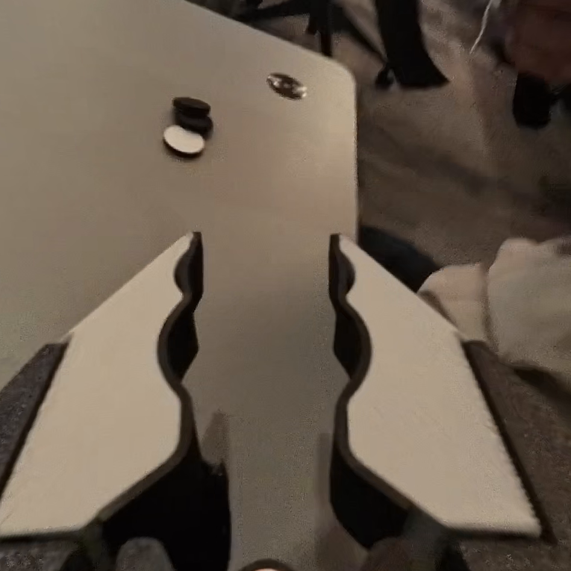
<question>what depth is point (492, 538) at
(1) 2.5 inches (2) 3.8 inches</question>
<answer>1</answer>
<question>what depth is point (67, 372) at
(1) 0.7 inches (2) 0.3 inches (3) 1.5 inches (4) 3.3 inches</question>
<answer>4</answer>
<question>what depth is point (288, 533) at
(1) 11.1 inches (2) 7.8 inches</question>
<answer>2</answer>
<question>what depth is point (427, 388) at
(1) 3.3 inches (2) 1.9 inches (3) 5.7 inches</question>
<answer>1</answer>
<question>what depth is point (204, 73) at
(1) 14.6 inches (2) 20.9 inches (3) 30.0 inches (4) 10.2 inches</question>
<answer>1</answer>
<question>what depth is point (76, 335) at
(1) 0.6 inches (2) 3.7 inches (3) 1.1 inches (4) 2.0 inches</question>
<answer>2</answer>
